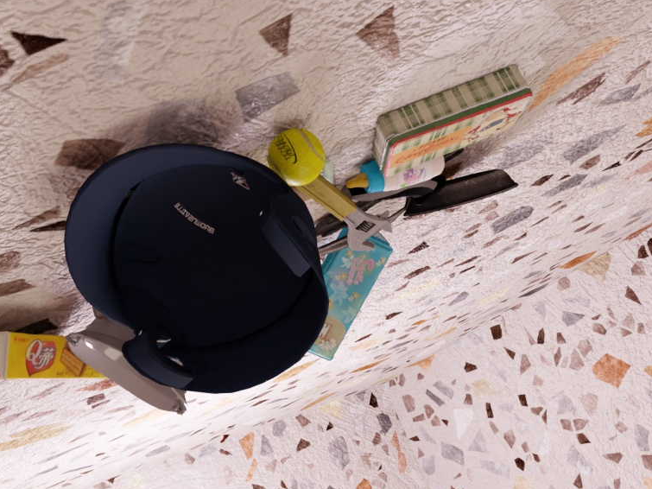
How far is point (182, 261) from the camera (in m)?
0.993
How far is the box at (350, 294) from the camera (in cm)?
137.4
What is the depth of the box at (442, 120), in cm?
104.2
